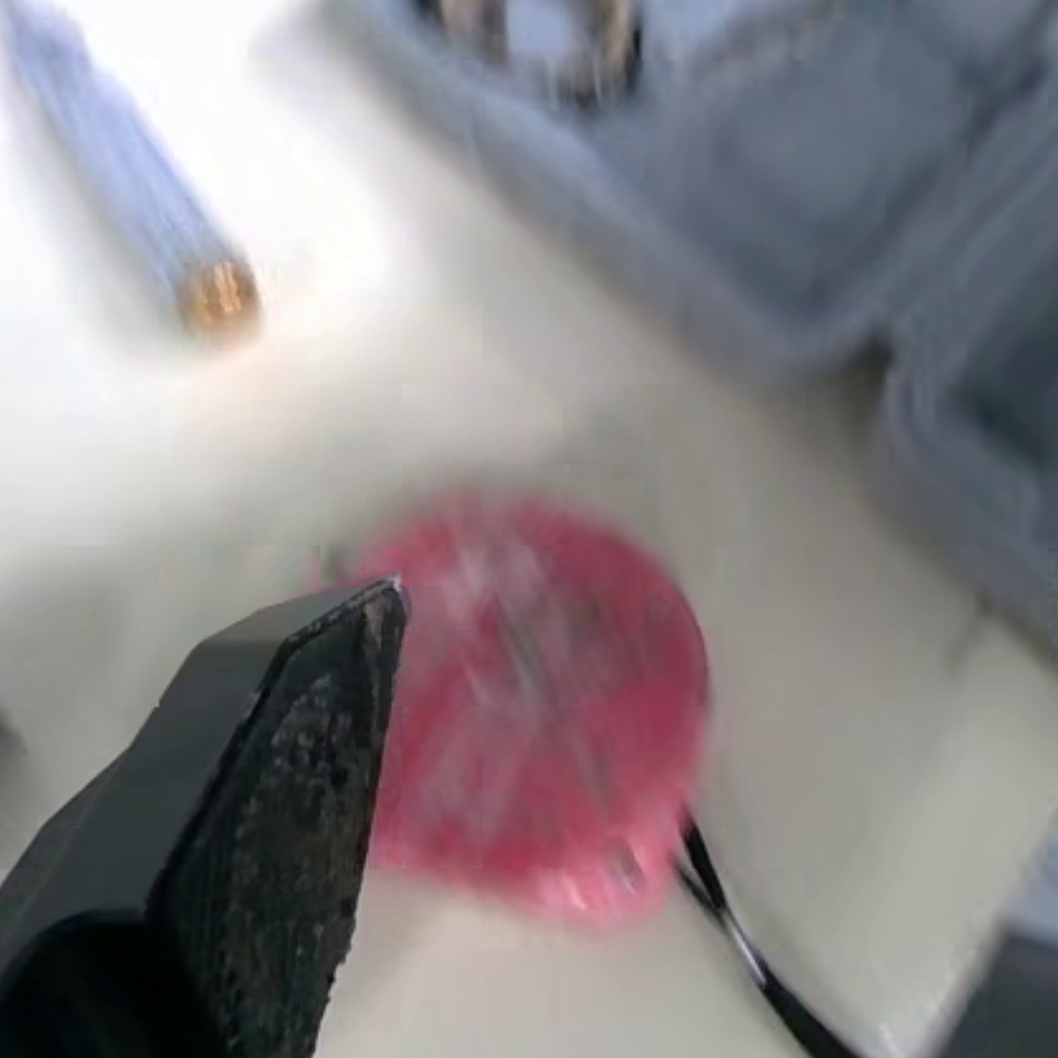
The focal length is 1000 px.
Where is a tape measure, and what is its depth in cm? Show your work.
Location: (518, 705)
Edges: (535, 496), (535, 912)
Size in pixels = 912 - 496 = 416 px
Real size ≈ 6.1 cm
Depth = focal length × real size / size in pixels = 1000 × 6.1 / 416 = 14.7 cm
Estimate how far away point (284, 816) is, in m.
0.07
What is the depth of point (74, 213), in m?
0.16
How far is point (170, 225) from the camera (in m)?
0.16
